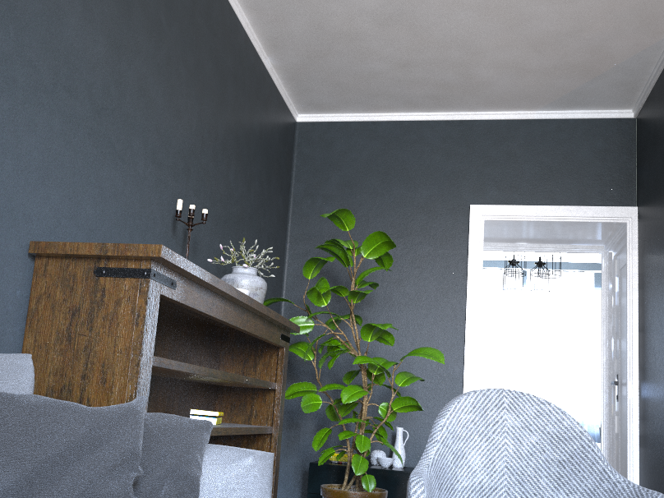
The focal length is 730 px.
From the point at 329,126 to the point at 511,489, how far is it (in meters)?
4.11

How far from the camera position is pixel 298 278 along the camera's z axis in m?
5.49

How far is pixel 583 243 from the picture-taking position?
19.8 feet

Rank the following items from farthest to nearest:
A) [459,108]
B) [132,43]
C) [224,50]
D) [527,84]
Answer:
[459,108] → [527,84] → [224,50] → [132,43]

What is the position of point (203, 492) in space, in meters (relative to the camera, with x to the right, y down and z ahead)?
(-0.31, 0.59, 1.73)

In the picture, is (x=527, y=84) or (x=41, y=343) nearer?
(x=41, y=343)

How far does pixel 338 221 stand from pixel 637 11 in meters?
2.02

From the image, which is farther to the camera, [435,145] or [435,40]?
[435,145]

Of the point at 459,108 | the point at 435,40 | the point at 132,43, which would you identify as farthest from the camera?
the point at 459,108

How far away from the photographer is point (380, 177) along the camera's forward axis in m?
5.56

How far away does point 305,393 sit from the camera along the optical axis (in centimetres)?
443

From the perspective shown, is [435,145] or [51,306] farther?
[435,145]

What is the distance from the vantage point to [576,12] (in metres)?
4.16

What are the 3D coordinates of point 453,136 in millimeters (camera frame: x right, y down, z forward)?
(907, -838, 5536)

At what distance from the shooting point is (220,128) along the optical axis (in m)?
4.07

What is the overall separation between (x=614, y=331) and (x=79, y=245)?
186 inches

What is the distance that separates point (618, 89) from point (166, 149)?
3236 mm

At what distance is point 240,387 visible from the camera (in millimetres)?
3948

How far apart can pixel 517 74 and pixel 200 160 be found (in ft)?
7.60

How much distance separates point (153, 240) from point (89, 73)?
83 centimetres

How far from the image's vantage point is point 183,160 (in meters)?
3.56

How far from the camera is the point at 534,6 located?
4131mm

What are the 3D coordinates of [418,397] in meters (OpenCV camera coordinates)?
(0.61, 1.05, 5.13)
